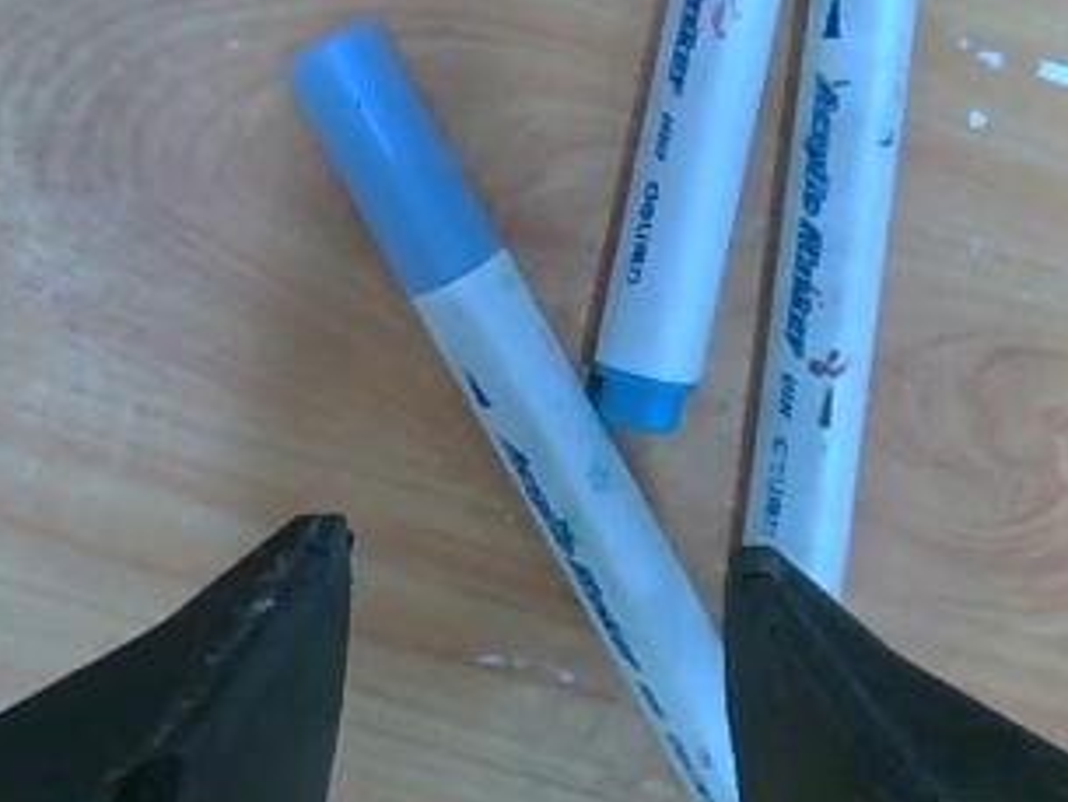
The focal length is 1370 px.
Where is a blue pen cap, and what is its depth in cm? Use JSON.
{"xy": [365, 110], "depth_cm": 15.2}
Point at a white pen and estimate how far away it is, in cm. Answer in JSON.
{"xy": [428, 222], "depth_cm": 15.3}
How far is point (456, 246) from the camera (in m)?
0.154
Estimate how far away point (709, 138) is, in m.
0.158
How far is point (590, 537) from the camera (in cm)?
16.4
